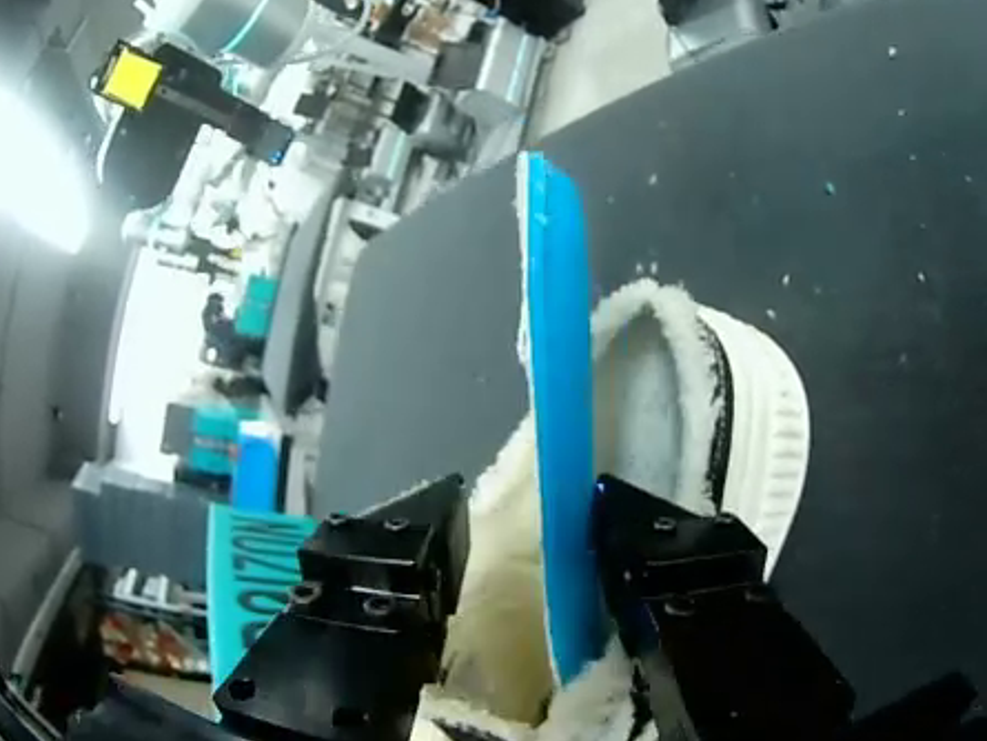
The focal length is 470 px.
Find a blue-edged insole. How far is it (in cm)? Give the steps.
Position in the image: (560, 371)
Opposite edges: (534, 418), (592, 415)
Size in the image = sqrt((592 - 534)^2 + (418 - 415)^2) = 58 px
Physical size: about 1.3 cm
Distance from the camera = focal length * physical size / size in the image = 470 * 1.3 / 58 = 10.5 cm
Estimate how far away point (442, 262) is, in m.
0.391
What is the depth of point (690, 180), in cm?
19.1
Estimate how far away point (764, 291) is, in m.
0.152
